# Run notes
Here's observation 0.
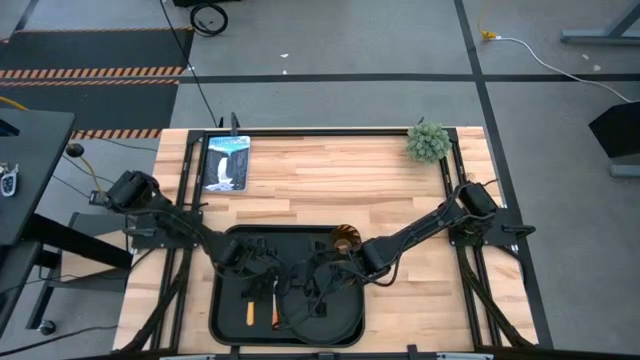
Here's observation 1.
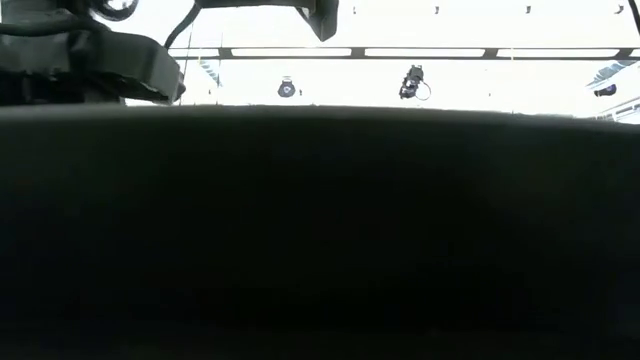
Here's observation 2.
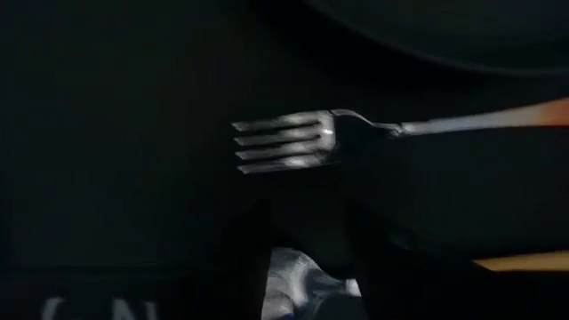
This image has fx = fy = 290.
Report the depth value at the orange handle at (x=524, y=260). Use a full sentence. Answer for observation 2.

From the look of it, the orange handle at (x=524, y=260) is 13.2 cm from the camera.

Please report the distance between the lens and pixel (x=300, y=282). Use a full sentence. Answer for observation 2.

The distance from the camera to pixel (x=300, y=282) comes out to 12.5 cm.

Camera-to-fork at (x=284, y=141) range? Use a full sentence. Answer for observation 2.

From where the picture was taken, the fork at (x=284, y=141) is about 11.9 cm away.

